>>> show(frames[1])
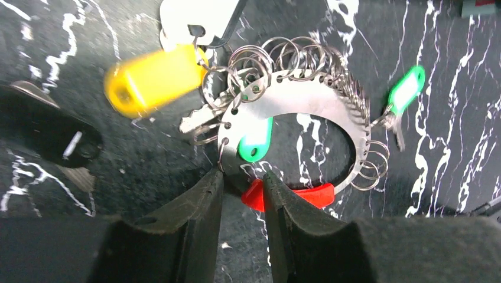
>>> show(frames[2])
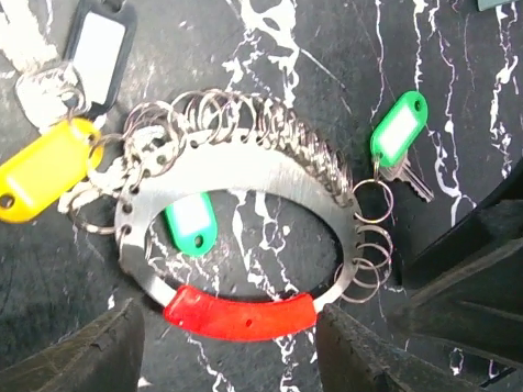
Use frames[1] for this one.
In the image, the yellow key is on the left.
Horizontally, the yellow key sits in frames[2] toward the left.
